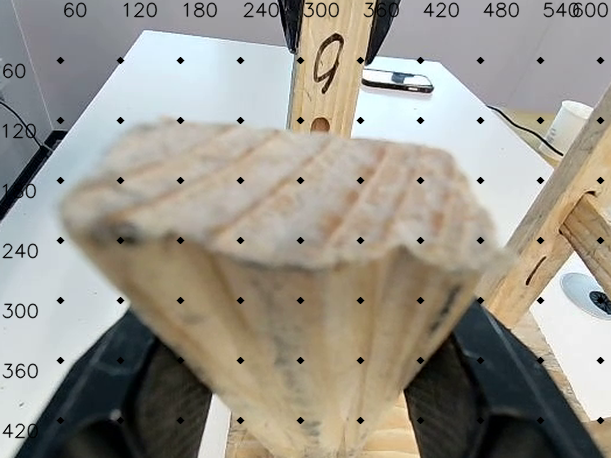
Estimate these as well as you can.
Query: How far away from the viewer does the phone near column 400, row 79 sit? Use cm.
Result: Somewhere near 71cm.
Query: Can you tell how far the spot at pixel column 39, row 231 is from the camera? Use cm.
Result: 31cm.
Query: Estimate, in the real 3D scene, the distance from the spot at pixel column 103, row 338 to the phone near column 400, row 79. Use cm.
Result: My estimate is 75cm.
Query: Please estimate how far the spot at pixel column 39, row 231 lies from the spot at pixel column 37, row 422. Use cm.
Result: My estimate is 32cm.
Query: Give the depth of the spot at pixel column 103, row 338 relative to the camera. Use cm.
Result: Looks like 6cm.
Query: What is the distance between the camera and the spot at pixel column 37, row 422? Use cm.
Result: The camera is 6cm from the spot at pixel column 37, row 422.
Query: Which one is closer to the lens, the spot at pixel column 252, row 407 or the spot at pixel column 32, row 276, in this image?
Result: It looks like the spot at pixel column 252, row 407 is nearer.
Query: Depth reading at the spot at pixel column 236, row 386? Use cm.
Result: I'd estimate 7cm.
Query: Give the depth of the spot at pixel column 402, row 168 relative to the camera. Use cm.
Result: The spot at pixel column 402, row 168 sits about 6cm away.
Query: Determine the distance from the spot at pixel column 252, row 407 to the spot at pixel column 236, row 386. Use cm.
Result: Somewhere around 1cm.
